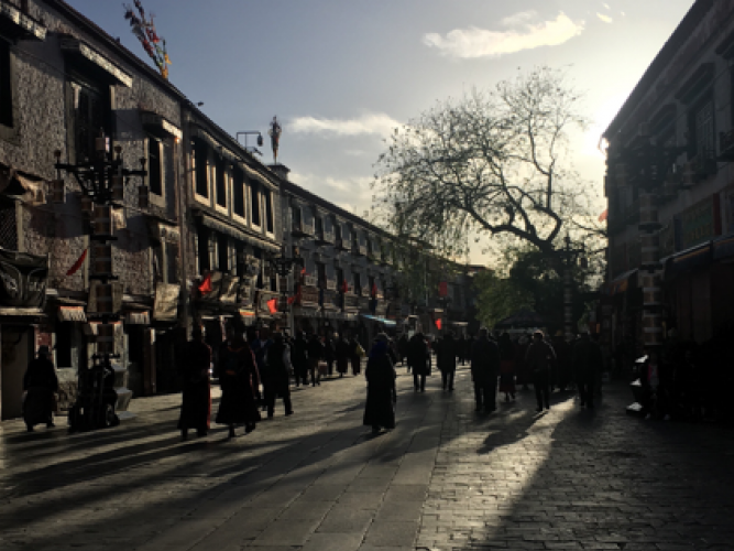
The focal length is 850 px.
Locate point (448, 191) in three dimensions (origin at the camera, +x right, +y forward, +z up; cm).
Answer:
(293, 3045, 303)

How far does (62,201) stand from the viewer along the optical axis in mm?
18912

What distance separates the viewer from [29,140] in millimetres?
18329

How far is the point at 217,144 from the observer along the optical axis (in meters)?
30.9

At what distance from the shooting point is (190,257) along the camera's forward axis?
2829cm

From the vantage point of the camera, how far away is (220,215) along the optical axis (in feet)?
102

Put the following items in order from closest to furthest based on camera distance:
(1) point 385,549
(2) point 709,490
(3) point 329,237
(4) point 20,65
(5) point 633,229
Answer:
(1) point 385,549 < (2) point 709,490 < (4) point 20,65 < (5) point 633,229 < (3) point 329,237

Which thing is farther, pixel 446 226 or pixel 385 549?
pixel 446 226

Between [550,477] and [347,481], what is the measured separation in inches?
77.4

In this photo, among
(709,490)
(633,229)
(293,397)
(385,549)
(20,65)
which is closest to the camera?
(385,549)

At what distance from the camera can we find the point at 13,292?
17.0 metres

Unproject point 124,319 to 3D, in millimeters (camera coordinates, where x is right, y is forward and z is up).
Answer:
(-6674, 23272, -1198)

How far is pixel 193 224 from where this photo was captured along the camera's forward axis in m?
28.5

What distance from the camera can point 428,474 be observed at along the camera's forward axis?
8513mm

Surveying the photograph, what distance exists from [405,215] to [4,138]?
625 inches

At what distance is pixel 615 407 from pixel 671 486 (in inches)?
356

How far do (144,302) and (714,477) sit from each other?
1961 centimetres

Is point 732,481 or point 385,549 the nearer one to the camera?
point 385,549

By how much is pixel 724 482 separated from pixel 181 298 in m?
21.8

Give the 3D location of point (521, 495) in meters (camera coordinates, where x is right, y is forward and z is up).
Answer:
(1.32, 7.29, -1.89)

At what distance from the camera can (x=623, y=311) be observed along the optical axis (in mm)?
30564

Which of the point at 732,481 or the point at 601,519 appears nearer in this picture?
the point at 601,519

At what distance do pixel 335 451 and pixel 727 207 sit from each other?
487 inches
